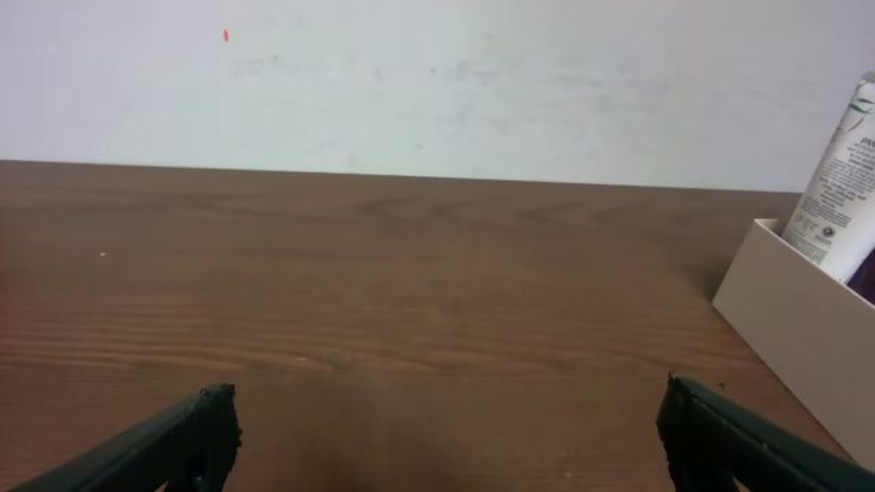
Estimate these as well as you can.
Input: What is the Euclidean distance from the gripper fingertips to the leaf-print tube @ column 830, row 227 in m? Number only.
Output: 0.35
